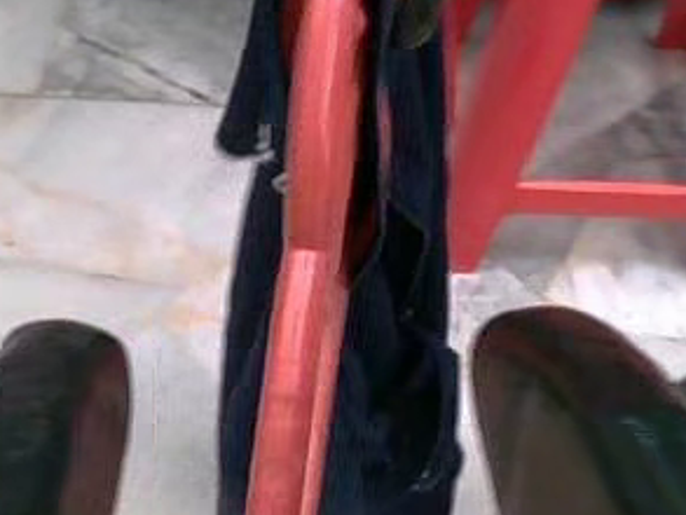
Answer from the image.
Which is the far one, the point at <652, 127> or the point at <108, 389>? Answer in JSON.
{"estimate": "point at <652, 127>"}
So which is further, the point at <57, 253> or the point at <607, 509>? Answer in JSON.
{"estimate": "point at <57, 253>"}
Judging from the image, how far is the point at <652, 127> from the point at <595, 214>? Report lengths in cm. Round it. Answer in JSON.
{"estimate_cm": 26}
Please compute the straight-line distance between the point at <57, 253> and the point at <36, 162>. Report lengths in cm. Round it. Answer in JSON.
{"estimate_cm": 13}
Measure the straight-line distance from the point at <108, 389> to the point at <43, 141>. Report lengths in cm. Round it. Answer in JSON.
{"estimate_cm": 105}
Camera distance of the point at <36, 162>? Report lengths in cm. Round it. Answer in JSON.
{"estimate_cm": 106}
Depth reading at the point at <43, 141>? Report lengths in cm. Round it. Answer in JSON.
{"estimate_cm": 108}
